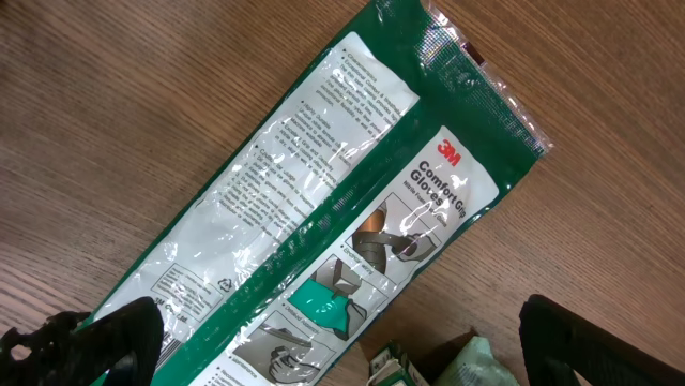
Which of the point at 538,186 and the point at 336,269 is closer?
the point at 336,269

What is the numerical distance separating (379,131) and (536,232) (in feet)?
0.45

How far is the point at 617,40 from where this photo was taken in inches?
8.50

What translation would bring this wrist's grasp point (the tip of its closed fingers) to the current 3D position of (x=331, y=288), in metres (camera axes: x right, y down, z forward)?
(-0.007, 0.021, 0.106)

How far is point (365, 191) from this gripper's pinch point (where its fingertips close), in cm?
10.4

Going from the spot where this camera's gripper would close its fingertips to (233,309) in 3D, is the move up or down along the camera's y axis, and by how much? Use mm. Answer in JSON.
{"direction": "down", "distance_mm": 33}

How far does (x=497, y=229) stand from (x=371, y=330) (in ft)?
0.35

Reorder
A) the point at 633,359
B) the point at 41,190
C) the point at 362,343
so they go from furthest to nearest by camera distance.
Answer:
1. the point at 362,343
2. the point at 41,190
3. the point at 633,359

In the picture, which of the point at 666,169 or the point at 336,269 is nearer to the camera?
the point at 336,269

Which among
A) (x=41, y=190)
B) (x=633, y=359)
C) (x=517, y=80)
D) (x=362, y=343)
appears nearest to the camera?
(x=633, y=359)

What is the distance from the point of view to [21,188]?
0.18 metres

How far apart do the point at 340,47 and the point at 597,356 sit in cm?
17.0

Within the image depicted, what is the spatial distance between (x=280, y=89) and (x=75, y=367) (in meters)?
0.16

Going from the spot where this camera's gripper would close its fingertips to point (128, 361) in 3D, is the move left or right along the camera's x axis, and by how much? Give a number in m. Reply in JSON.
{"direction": "left", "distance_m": 0.046}

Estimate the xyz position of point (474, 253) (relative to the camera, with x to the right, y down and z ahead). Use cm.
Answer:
(8.8, 4.0, 23.3)

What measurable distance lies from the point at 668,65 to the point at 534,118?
3.84 inches

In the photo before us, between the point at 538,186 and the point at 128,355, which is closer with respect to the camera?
the point at 128,355

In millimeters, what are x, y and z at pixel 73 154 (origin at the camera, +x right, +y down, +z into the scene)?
(-145, -21, 183)

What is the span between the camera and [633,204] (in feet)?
0.80

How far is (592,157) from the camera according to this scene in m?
0.23

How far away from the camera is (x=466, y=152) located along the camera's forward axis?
200 mm

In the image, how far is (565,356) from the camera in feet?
0.23

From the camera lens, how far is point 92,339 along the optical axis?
6.8 centimetres

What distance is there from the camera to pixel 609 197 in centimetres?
24.0

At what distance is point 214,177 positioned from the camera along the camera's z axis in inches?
7.41

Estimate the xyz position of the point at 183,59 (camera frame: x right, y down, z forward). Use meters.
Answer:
(-0.085, -0.070, 0.182)

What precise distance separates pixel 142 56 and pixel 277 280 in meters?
0.14
